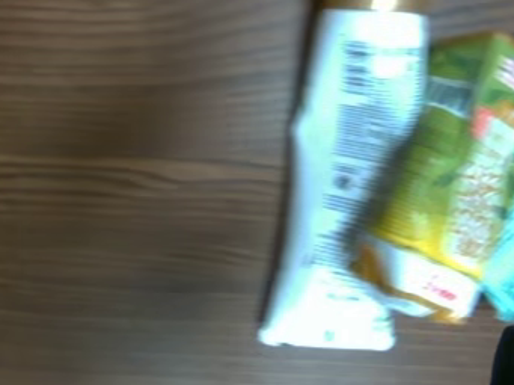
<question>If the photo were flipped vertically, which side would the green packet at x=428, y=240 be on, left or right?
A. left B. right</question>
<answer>B</answer>
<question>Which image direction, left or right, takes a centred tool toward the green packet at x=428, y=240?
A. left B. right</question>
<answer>B</answer>
